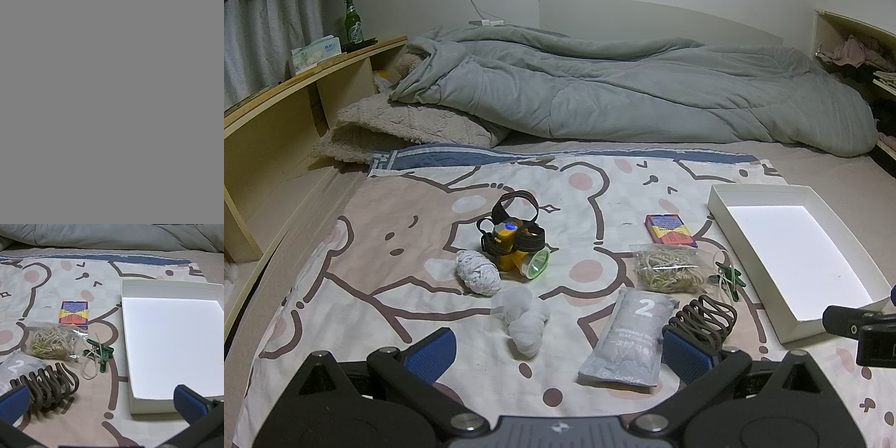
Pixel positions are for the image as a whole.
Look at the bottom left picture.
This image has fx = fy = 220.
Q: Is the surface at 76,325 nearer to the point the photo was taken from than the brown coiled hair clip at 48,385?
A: Nope
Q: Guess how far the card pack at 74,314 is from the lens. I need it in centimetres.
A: 46.4
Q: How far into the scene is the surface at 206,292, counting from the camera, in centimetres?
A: 53.6
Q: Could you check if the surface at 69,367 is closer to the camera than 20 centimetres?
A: Nope
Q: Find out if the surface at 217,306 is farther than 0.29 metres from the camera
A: Yep
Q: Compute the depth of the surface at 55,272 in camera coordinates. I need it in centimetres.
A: 57.8
